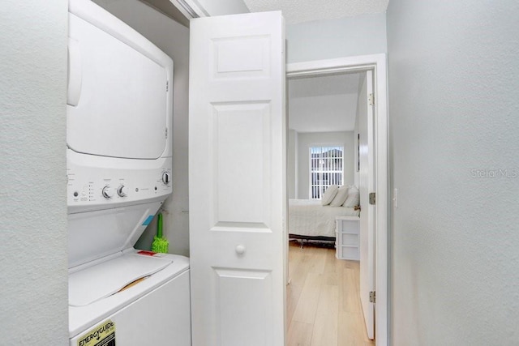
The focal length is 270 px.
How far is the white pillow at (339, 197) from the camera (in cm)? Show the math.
Edges: (346, 185), (335, 206)
Real size ~ 39.6 cm
Size in pixels = sqrt((346 - 335)**2 + (206 - 185)**2) = 24 px
Depth = focal length * real size / size in pixels = 270 * 39.6 / 24 = 445.5 cm
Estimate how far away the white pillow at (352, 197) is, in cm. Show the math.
Edges: (355, 186), (346, 207)
Real size ~ 36.8 cm
Size in pixels = sqrt((355 - 346)**2 + (207 - 186)**2) = 23 px
Depth = focal length * real size / size in pixels = 270 * 36.8 / 23 = 432.0 cm
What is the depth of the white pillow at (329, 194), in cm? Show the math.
Edges: (336, 185), (323, 205)
Real size ~ 40.3 cm
Size in pixels = sqrt((336 - 323)**2 + (205 - 185)**2) = 24 px
Depth = focal length * real size / size in pixels = 270 * 40.3 / 24 = 453.4 cm
